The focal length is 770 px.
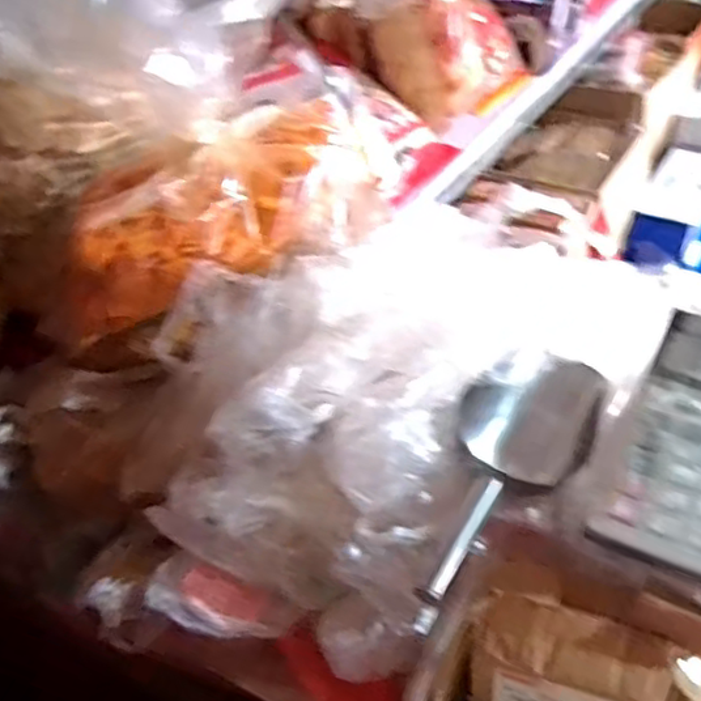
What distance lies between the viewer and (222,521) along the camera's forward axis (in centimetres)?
56.2

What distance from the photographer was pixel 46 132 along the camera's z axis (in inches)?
28.48

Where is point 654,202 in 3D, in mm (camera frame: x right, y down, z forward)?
(703, -339, 1842)

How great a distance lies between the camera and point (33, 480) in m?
0.681

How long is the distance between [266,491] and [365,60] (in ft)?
2.911

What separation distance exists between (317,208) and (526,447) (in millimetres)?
284

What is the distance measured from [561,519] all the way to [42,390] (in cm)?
46.1

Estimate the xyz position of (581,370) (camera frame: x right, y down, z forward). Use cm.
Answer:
(17.6, 1.7, 59.5)

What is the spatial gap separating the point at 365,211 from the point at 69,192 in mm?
296

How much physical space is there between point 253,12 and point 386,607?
0.442 meters

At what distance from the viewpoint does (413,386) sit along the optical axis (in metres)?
0.570

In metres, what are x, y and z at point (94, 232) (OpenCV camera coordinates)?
(-0.213, -0.097, 0.643)

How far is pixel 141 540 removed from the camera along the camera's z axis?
1.964 ft

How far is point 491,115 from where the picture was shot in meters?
1.319

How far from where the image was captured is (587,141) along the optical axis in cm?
179.1

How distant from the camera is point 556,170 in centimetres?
173.5

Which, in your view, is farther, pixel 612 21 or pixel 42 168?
pixel 612 21

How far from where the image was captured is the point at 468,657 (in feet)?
1.562

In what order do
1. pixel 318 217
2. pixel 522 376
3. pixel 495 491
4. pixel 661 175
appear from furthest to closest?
pixel 661 175 > pixel 318 217 > pixel 522 376 > pixel 495 491

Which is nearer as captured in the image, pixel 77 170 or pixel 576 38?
pixel 77 170

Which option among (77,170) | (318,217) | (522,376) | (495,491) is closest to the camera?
(495,491)

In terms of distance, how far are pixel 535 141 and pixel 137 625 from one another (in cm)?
151.2
